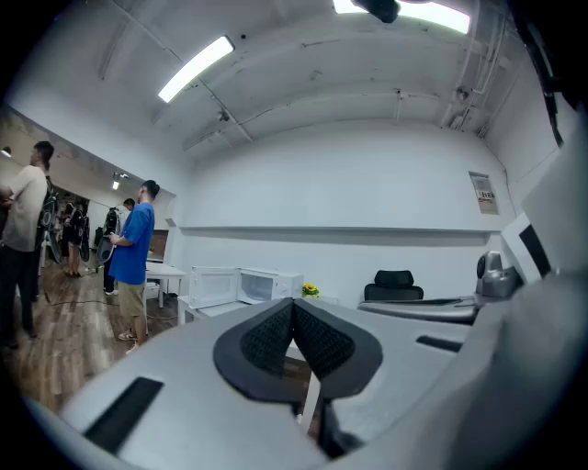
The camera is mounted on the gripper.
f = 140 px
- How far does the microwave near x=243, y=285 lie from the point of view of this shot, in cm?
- The depth is 105.9 cm.
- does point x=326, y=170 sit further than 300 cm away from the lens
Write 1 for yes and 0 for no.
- 0
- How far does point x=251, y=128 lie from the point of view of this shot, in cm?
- About 192.4 cm from the camera.
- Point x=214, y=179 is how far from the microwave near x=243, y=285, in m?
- Roughly 2.134 m in a straight line.
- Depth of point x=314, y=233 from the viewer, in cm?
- Point x=314, y=233 sits about 162.0 cm away.
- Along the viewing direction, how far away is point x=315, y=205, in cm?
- Somewhere near 152.5 cm.
